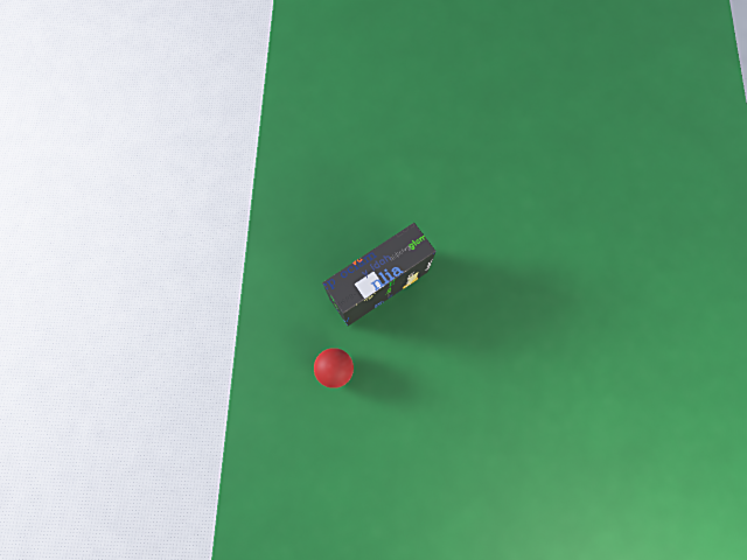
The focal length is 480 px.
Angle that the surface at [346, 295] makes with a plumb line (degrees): 90°
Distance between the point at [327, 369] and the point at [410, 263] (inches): 5.4 inches
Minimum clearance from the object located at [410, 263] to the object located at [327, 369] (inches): 1.1 inches
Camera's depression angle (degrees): 76°
